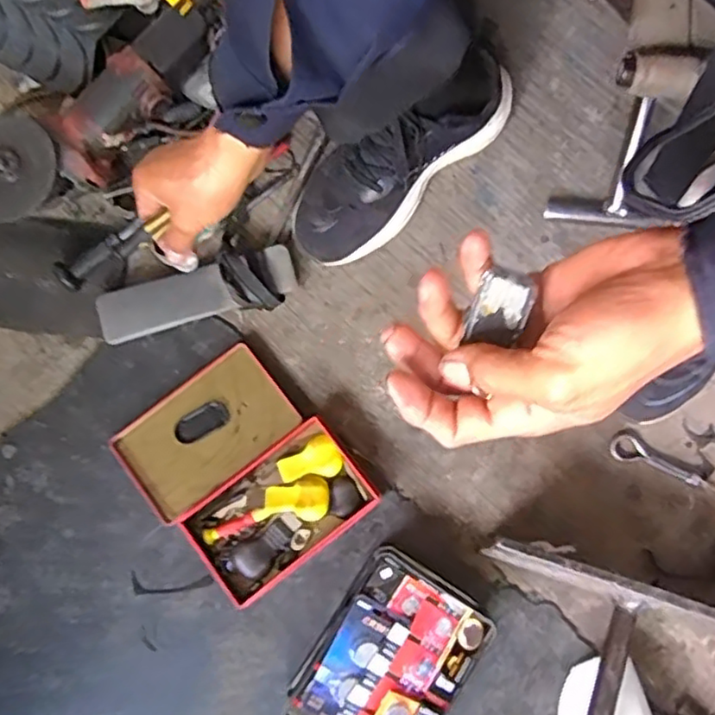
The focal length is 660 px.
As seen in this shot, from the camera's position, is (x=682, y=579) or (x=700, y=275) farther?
(x=682, y=579)

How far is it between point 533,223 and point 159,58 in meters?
0.389

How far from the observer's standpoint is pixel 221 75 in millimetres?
446

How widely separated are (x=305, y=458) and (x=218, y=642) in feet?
0.569

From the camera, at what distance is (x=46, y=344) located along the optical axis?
2.135ft

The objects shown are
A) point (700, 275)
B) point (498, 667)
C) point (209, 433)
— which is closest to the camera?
point (700, 275)

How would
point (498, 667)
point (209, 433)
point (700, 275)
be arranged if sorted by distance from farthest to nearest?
point (209, 433) > point (498, 667) > point (700, 275)

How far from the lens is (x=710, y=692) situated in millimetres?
555

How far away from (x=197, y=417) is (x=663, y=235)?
0.460 meters

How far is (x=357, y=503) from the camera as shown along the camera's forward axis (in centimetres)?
58.6

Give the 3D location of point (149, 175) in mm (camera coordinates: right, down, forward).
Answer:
(-158, -138, 502)

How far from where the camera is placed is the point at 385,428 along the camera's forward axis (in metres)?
0.622

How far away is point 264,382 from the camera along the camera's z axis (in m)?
0.634

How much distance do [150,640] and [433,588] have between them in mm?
255

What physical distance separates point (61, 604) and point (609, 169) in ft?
2.142

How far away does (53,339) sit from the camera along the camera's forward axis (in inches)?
25.65

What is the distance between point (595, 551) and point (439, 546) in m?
0.136

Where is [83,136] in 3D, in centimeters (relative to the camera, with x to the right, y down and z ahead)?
(-25.9, -20.8, 62.2)

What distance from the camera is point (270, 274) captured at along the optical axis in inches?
24.96

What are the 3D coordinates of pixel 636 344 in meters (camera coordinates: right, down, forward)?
(0.110, -0.005, 0.260)

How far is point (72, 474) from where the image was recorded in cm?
61.3

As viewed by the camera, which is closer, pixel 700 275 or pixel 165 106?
pixel 700 275
